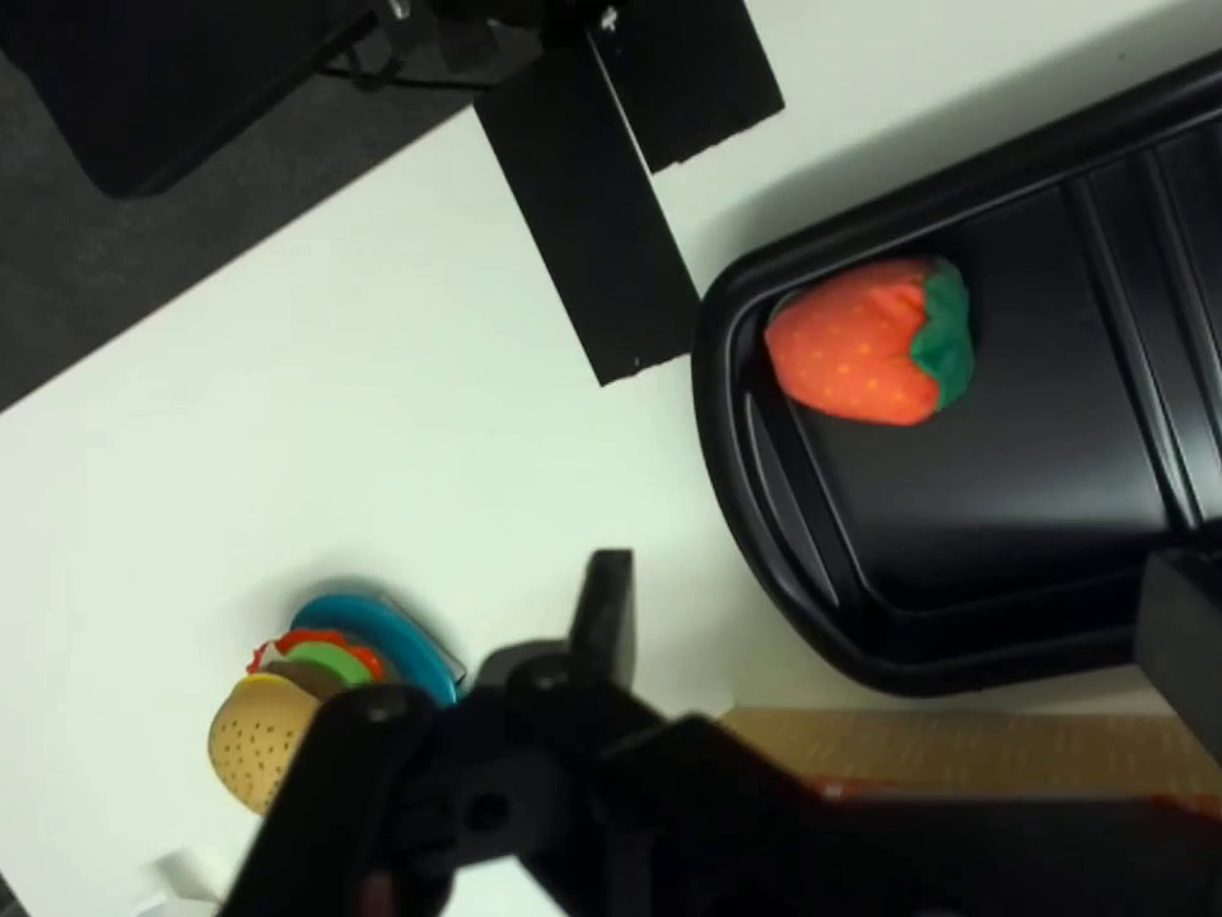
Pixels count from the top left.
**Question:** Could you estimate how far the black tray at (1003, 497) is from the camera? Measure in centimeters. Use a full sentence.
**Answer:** The range from the camera to the black tray at (1003, 497) is 30 centimeters.

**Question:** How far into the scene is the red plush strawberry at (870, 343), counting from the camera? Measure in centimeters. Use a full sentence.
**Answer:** The depth of the red plush strawberry at (870, 343) is 25 centimeters.

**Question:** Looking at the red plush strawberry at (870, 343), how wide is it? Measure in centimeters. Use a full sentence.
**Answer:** For the red plush strawberry at (870, 343), the width is 6 centimeters.

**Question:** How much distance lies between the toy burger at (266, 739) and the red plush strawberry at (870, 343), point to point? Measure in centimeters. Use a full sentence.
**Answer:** The distance separating the toy burger at (266, 739) and the red plush strawberry at (870, 343) is roughly 30 centimeters.

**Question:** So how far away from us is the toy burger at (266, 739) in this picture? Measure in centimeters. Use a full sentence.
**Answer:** The distance between the lens and the toy burger at (266, 739) is 38 centimeters.

